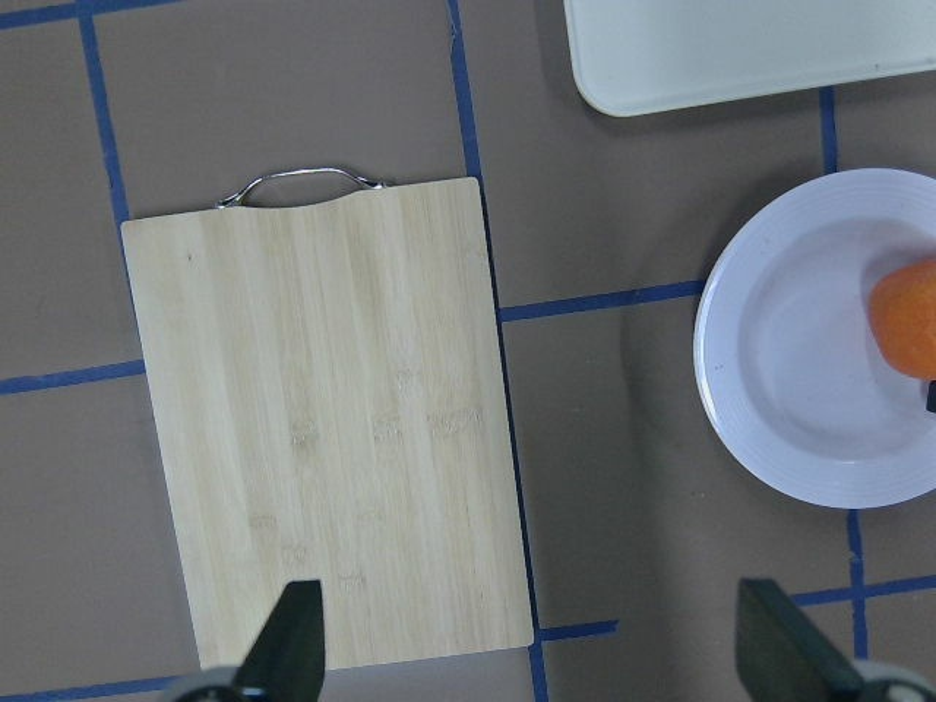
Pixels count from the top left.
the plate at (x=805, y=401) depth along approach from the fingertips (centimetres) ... 30.9
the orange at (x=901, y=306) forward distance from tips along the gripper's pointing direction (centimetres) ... 28.4
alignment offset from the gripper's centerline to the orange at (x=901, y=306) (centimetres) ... 26.1 right, 5.6 up
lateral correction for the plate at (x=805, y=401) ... right
